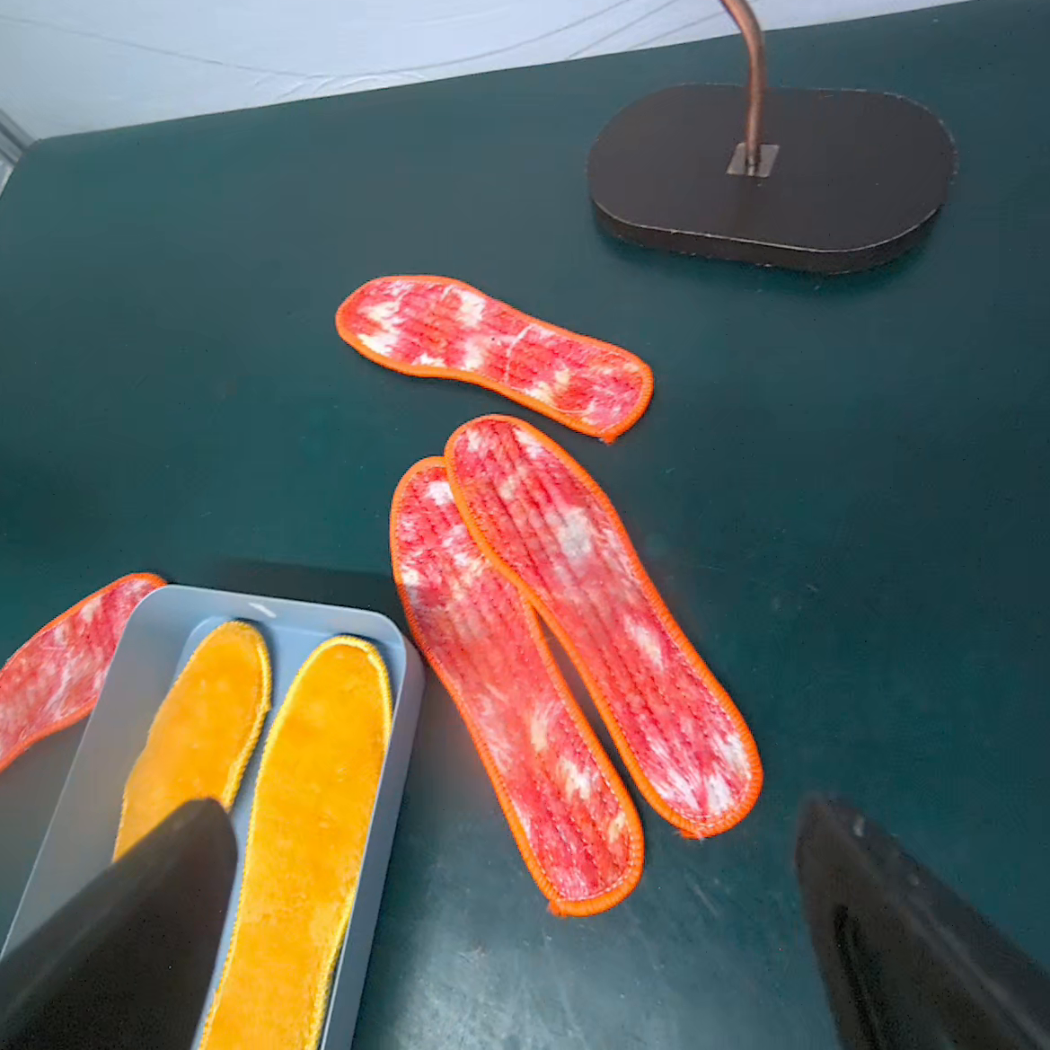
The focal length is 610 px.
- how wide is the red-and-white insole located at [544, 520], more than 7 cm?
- No.
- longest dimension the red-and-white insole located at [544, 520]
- Approximately 24.3 cm.
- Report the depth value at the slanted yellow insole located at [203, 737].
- Approximately 34.8 cm.
